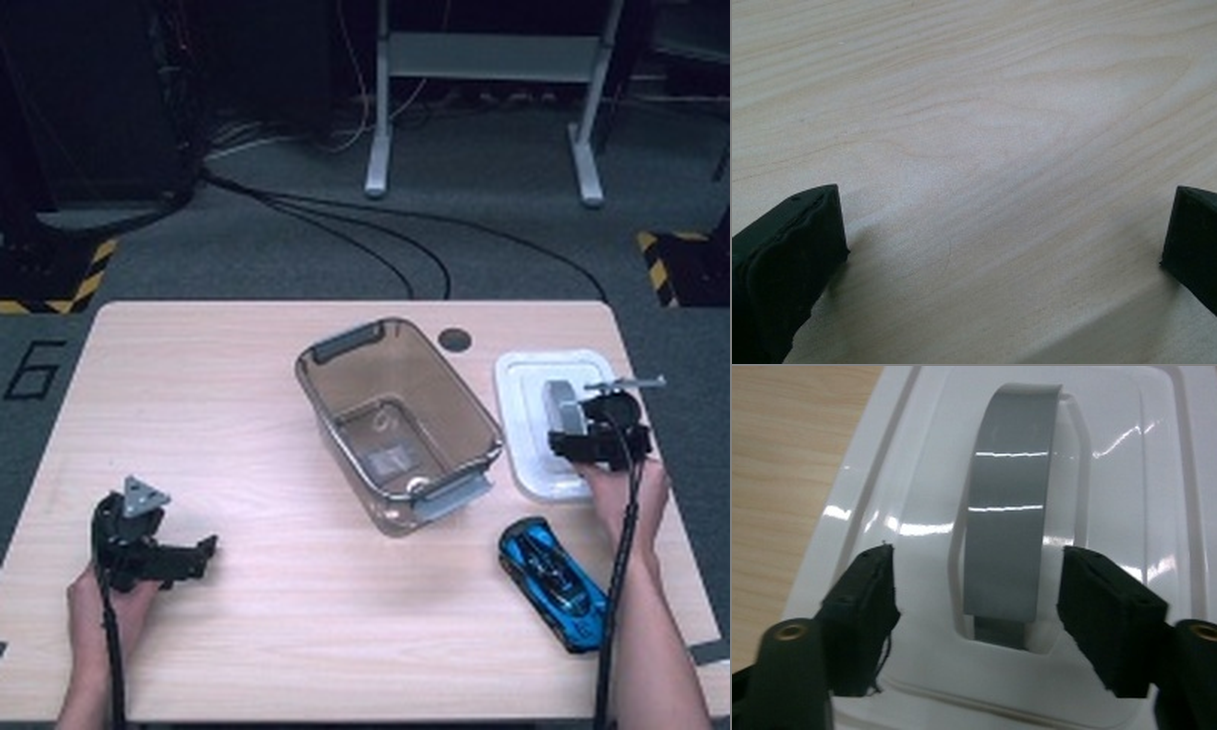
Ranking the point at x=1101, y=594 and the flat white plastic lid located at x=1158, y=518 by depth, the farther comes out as the flat white plastic lid located at x=1158, y=518.
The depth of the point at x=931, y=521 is fifteen centimetres.
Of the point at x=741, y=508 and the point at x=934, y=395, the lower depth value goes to the point at x=741, y=508.
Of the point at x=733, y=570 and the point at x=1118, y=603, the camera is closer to the point at x=1118, y=603.
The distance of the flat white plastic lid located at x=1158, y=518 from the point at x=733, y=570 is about nineteen centimetres.
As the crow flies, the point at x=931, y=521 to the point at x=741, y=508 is nine centimetres.
